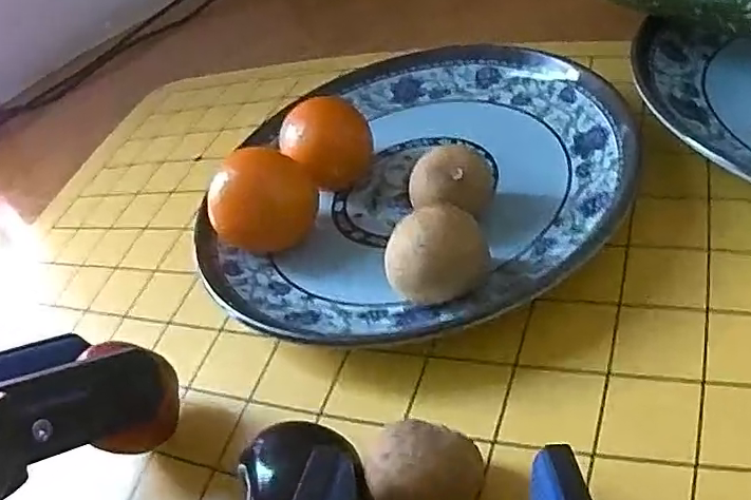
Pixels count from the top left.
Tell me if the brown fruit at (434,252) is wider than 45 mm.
No

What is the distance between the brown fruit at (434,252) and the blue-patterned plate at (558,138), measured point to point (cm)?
~7.8 cm

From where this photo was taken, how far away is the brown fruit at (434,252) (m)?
~0.162 m

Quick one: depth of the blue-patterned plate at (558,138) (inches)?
~8.4 in

